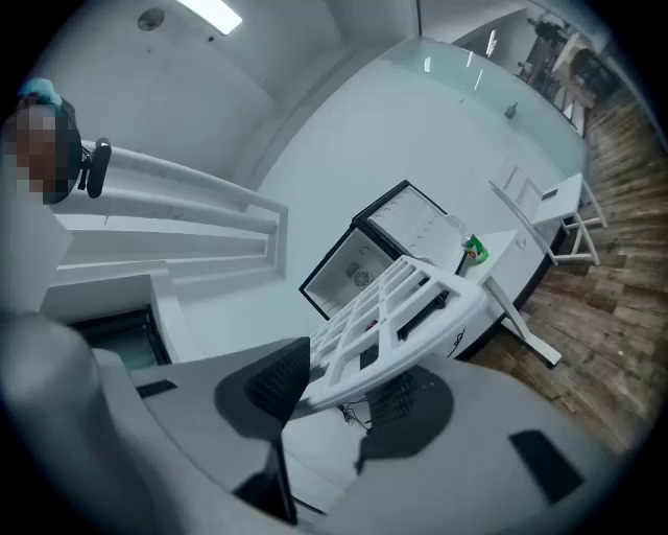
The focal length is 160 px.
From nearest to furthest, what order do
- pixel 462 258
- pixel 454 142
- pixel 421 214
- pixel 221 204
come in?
pixel 462 258
pixel 421 214
pixel 454 142
pixel 221 204

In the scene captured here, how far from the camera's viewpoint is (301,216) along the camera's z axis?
4.495 ft

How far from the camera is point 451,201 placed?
0.90m

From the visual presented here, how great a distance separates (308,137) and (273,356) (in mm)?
1835

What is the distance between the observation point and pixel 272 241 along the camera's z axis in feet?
4.98

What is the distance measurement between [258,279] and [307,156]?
1232 mm

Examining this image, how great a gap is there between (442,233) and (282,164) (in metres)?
1.60

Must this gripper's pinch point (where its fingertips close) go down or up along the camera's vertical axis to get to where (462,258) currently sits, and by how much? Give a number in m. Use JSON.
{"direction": "up", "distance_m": 0.074}

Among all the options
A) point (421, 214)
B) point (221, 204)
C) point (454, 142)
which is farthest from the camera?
point (221, 204)

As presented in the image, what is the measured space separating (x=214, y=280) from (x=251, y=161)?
5.240ft

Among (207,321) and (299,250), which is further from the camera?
(299,250)

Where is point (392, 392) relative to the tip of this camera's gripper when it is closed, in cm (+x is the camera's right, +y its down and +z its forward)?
(4.0, 1.9, -3.6)

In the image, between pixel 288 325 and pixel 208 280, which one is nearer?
pixel 208 280

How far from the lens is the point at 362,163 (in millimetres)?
1134

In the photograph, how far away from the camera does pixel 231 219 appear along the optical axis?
3.368ft

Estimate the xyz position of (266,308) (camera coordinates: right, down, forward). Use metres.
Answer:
(-0.497, 0.329, 1.081)

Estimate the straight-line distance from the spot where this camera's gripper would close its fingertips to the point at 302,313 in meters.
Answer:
1.24

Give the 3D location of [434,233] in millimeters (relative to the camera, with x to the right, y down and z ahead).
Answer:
(438, -133, 612)

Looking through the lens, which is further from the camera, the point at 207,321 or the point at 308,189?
the point at 308,189

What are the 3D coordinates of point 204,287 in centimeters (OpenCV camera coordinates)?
(-82.4, 15.1, 82.3)

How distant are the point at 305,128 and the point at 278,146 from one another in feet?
1.22

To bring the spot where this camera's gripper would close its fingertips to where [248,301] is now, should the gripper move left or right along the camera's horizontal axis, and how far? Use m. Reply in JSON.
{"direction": "left", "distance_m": 0.595}

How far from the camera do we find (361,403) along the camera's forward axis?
722mm

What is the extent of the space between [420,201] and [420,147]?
2.235 feet

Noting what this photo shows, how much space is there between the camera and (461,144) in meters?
0.82

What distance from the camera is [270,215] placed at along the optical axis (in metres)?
1.49

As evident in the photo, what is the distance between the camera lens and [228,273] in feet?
3.49
